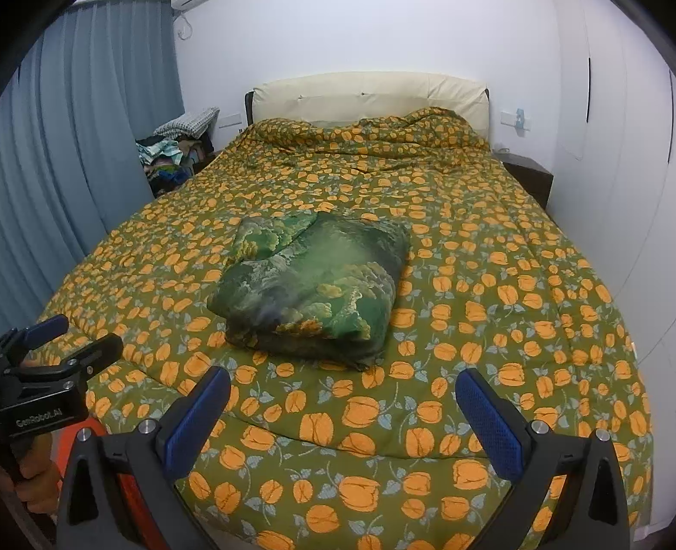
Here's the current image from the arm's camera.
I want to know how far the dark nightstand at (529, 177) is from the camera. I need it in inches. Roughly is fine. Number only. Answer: 50
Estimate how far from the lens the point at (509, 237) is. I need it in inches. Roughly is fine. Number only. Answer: 24
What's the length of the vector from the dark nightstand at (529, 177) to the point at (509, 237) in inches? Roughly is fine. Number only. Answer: 44
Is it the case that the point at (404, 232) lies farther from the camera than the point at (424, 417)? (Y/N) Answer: Y
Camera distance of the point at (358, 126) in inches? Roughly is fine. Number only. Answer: 51
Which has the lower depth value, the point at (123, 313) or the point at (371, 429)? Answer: point at (371, 429)
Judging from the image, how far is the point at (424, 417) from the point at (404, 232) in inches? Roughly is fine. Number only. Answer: 15
